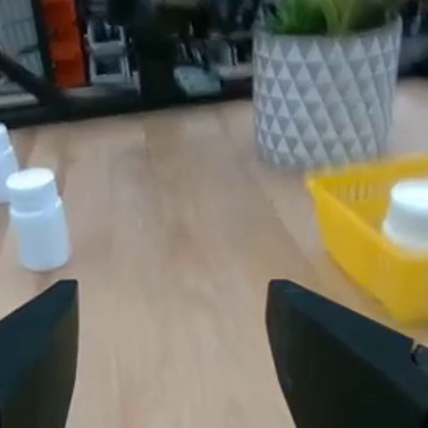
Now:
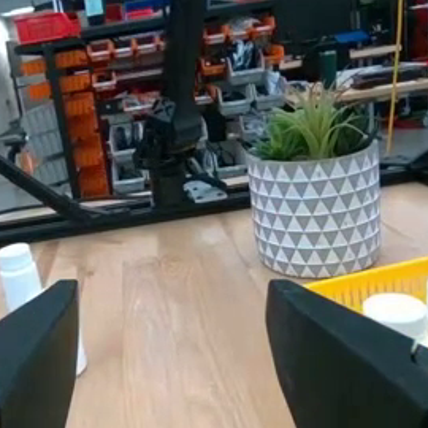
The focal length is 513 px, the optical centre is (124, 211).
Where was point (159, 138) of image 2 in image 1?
[149, 14]
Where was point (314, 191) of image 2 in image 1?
[328, 73]
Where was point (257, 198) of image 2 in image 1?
[262, 82]
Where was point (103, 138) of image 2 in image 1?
[81, 32]
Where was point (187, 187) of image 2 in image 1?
[178, 74]
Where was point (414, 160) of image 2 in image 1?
[419, 55]
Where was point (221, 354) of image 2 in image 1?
[218, 246]
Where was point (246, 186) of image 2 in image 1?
[243, 75]
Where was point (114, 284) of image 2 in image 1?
[99, 174]
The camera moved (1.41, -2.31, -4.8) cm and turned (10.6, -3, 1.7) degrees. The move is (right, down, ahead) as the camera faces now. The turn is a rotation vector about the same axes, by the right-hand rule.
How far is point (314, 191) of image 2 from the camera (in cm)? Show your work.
Match in image 1: (328, 73)
Lens distortion: small
Without the rotation = (328, 73) rotated by (-10.6, 3, -1.7) degrees = (350, 163)
Parallax in x = 350 - 314 = 36 px
Pixels from centre = 350 - 124 = 226 px
Depth = (focal length * move right - pixels from centre * move ahead) / parallax = (513 * 1.41 - 226 * (-4.8)) / 36 = (723.33 - (-1084.8)) / 36 = 1808.13 / 36 = 50.2 cm
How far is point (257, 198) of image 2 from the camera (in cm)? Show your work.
Match in image 1: (262, 82)
Lens distortion: small
Without the rotation = (262, 82) rotated by (-10.6, 3, -1.7) degrees = (284, 174)
Parallax in x = 284 - 257 = 27 px
Pixels from centre = 284 - 124 = 160 px
Depth = (focal length * move right - pixels from centre * move ahead) / parallax = (513 * 1.41 - 160 * (-4.8)) / 27 = (723.33 - (-768)) / 27 = 1491.33 / 27 = 55.2 cm
